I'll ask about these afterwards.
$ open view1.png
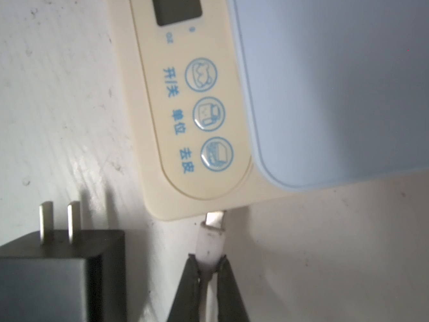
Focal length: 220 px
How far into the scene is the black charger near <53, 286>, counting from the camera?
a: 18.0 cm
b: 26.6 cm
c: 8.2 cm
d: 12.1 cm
c
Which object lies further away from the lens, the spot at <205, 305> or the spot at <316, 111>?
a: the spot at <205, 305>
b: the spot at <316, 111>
a
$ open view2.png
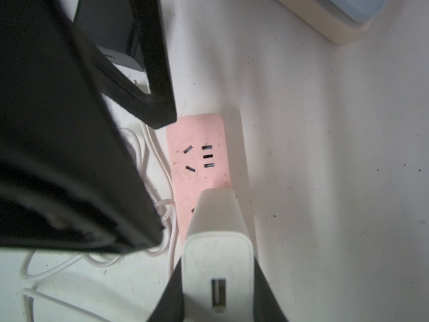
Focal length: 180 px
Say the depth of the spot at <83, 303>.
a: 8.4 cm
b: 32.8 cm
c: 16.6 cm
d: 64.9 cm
c
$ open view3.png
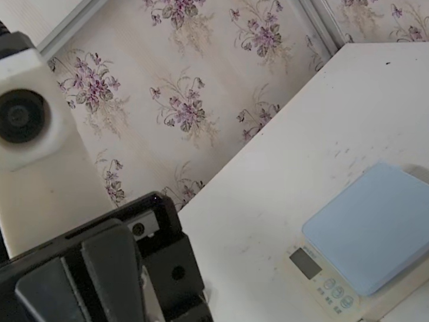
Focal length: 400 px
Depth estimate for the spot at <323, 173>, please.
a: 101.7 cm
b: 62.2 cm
b
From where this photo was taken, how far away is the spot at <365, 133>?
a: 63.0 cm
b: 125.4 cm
a
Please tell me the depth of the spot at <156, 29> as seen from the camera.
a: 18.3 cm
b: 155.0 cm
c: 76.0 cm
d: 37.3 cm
c
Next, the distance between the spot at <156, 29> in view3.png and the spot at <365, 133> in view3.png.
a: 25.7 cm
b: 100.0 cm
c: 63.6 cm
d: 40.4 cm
d
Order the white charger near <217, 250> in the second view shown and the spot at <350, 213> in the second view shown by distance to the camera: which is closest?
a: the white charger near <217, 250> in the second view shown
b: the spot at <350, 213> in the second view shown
a
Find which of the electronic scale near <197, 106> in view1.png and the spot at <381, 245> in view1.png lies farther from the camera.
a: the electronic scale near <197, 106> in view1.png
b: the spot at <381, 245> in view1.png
b
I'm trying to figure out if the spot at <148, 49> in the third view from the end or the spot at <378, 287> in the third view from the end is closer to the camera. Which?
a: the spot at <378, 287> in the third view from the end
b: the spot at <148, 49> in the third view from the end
b
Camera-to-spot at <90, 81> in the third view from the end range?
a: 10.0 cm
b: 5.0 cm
a
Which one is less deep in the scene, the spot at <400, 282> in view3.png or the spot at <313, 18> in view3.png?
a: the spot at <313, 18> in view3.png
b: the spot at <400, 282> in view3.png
b
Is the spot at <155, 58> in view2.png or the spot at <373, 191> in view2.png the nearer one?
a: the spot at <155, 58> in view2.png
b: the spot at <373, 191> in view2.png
a
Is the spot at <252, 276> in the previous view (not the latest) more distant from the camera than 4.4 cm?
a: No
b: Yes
b
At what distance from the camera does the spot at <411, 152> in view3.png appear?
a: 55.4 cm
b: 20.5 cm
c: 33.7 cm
a
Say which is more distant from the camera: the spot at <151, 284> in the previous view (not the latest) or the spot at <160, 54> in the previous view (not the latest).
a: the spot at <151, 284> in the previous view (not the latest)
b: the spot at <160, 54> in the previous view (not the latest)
a
